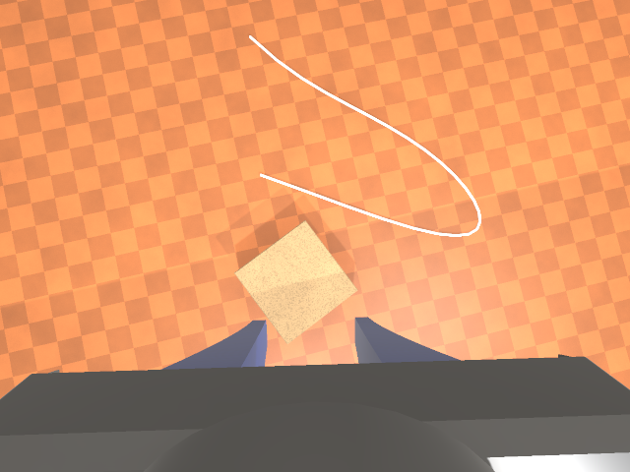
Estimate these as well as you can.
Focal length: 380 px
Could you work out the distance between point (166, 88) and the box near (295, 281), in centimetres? ~26 cm
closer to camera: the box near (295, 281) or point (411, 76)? the box near (295, 281)
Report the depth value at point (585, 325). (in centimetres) ~42 cm
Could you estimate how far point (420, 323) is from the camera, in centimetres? ~41 cm
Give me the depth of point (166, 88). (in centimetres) ~42 cm
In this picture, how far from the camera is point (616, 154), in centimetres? ~44 cm
